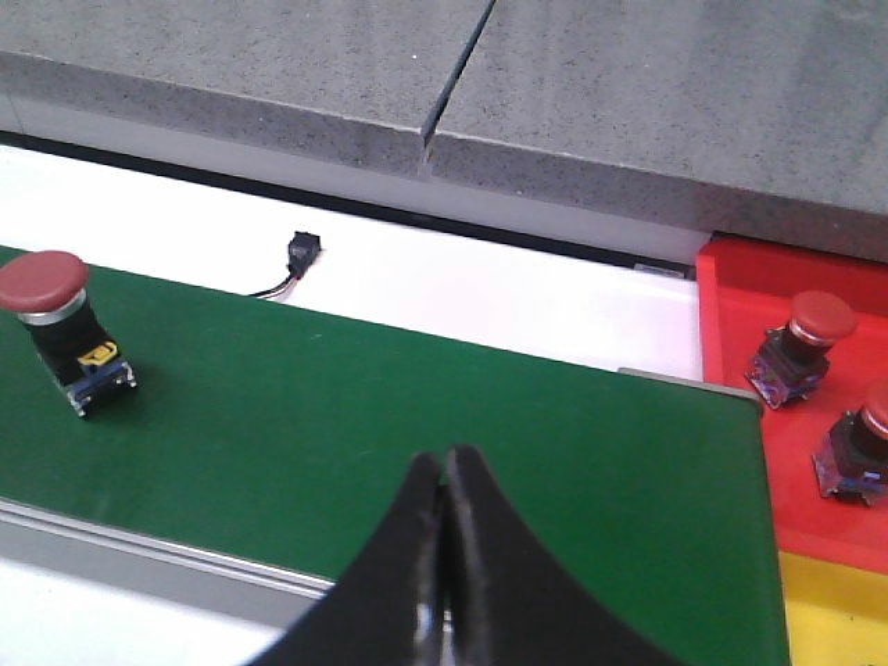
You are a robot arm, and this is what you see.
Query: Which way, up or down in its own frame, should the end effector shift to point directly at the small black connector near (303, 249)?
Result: down
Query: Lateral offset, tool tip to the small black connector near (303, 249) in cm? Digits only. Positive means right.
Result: -10.9
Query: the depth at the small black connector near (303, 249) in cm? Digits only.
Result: 51.5
